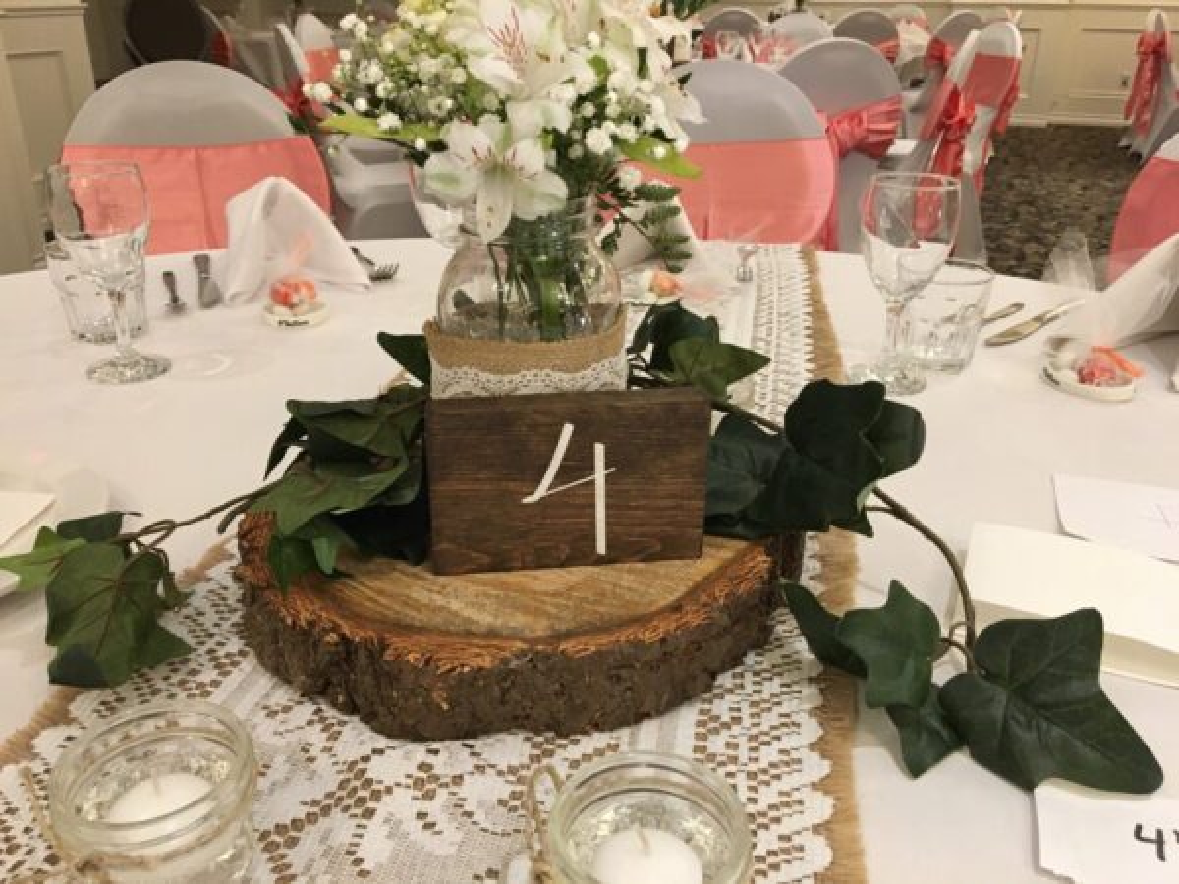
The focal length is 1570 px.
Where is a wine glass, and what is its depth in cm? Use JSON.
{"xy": [107, 250], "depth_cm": 131.4}
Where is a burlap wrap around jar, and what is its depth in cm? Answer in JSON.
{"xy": [527, 364], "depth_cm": 94.2}
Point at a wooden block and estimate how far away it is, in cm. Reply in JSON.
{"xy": [566, 478], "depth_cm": 95.5}
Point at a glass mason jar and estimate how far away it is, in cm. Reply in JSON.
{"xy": [531, 279], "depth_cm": 93.7}
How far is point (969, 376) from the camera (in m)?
1.340
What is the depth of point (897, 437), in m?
0.959
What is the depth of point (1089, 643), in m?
0.880
